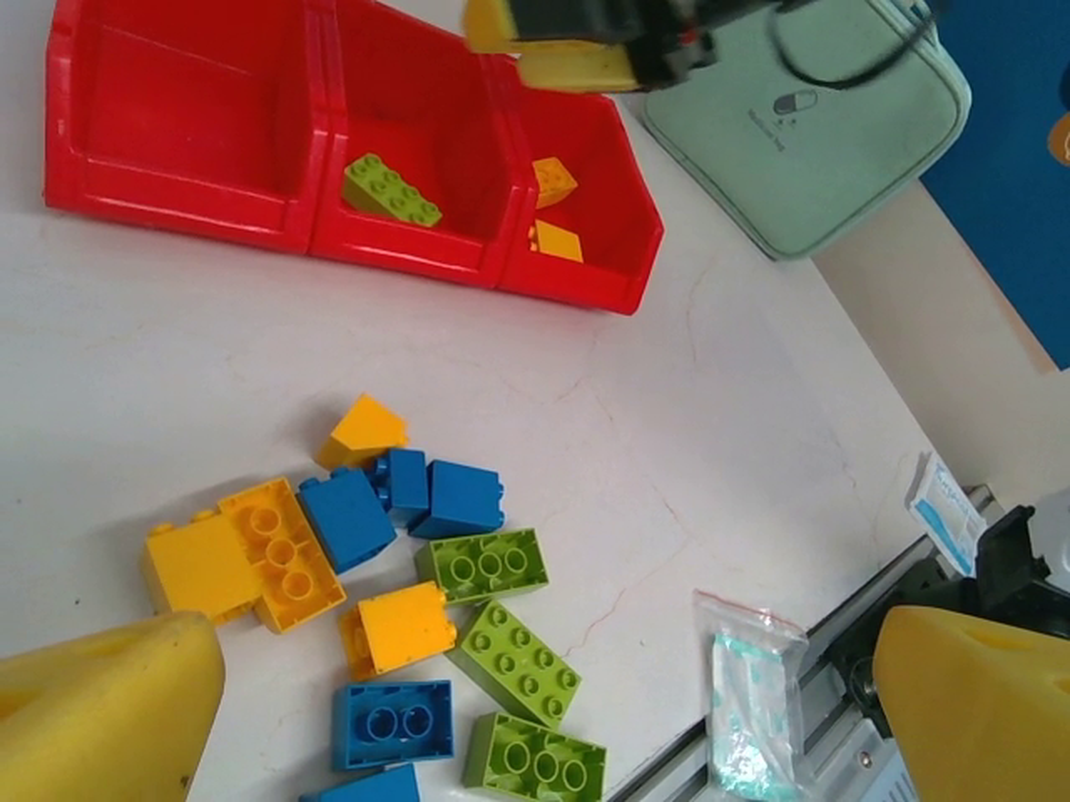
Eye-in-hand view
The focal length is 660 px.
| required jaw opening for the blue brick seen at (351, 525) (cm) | 3.2 |
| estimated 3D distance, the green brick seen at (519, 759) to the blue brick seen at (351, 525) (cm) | 13.3 |
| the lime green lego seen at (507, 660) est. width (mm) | 35 |
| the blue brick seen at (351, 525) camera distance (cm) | 29.8 |
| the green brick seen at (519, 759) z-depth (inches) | 11.9 |
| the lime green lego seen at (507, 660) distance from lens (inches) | 12.6 |
